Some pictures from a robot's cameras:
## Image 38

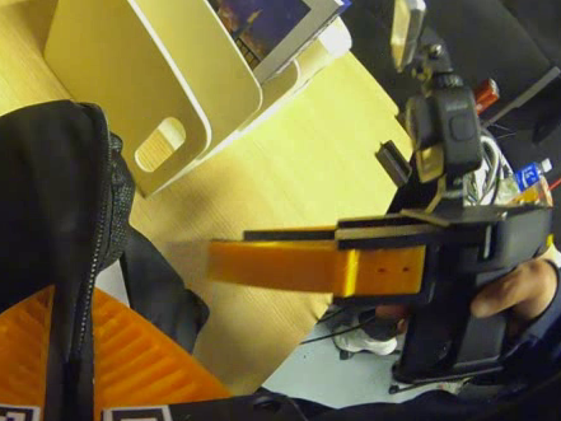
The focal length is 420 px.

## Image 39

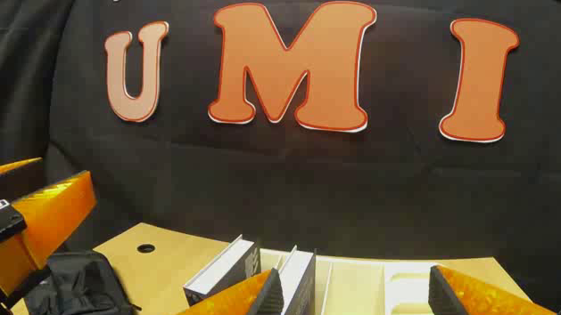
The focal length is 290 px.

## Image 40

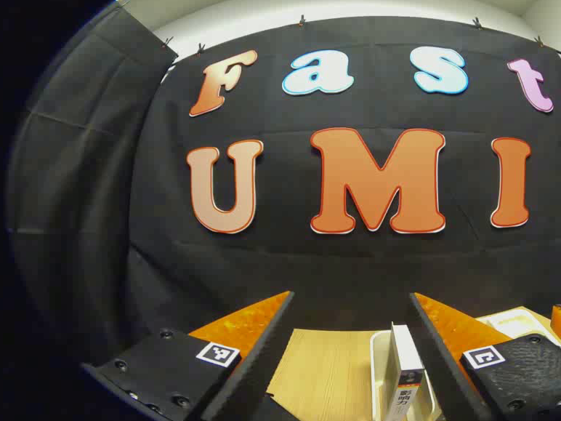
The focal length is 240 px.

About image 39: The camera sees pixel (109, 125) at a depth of 79 cm.
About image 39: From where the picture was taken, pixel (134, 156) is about 79 cm away.
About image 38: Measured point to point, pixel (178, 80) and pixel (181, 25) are 11 cm apart.
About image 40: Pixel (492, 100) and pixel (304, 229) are 72 cm apart.
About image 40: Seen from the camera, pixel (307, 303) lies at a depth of 67 cm.
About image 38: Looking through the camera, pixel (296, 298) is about 49 cm away.
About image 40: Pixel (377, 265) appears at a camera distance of 59 cm.
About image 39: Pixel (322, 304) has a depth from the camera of 42 cm.
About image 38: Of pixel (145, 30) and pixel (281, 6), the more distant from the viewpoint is pixel (281, 6).
